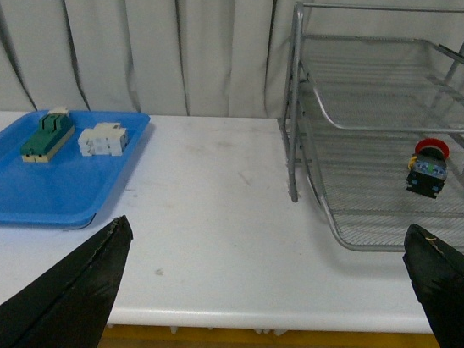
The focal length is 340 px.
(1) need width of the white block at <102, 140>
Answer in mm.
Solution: 86mm
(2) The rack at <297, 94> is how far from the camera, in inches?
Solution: Maybe 20.2in.
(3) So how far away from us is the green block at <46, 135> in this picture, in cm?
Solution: Roughly 62.1cm from the viewpoint.
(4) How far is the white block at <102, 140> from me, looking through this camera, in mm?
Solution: Depth: 597mm.
